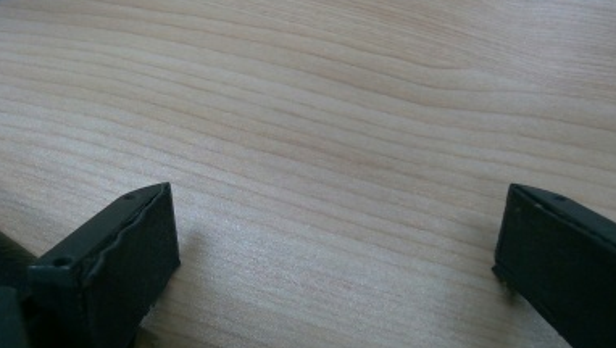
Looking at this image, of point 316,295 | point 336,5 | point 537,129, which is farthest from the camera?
point 336,5

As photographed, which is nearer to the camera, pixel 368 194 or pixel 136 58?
pixel 368 194

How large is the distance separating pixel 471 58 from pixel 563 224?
0.084m

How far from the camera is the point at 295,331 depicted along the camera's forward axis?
88 millimetres

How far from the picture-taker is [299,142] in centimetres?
11.4

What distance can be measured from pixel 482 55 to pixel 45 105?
0.159 meters

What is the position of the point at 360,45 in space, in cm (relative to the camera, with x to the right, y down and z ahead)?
(2.0, -4.9, 13.4)

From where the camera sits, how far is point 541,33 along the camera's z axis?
0.138 m

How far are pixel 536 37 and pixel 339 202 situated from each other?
0.106m

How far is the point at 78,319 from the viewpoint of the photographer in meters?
0.053

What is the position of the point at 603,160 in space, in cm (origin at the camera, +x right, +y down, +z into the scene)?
(9.4, -0.4, 11.1)

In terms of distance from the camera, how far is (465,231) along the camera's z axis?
0.100 metres

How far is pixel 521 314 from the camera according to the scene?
9.0 centimetres

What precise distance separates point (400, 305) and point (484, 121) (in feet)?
0.224

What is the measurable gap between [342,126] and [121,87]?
0.263 ft

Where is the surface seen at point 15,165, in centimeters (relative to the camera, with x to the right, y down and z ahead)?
(-9.3, -0.3, 11.0)

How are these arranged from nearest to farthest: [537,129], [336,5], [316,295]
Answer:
[316,295], [537,129], [336,5]

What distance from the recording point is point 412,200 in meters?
0.105

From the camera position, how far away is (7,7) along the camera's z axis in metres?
0.145

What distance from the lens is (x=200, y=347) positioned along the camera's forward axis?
0.086 meters

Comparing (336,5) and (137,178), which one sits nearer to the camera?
(137,178)

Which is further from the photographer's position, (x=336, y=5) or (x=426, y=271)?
(x=336, y=5)

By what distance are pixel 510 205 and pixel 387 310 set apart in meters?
0.039
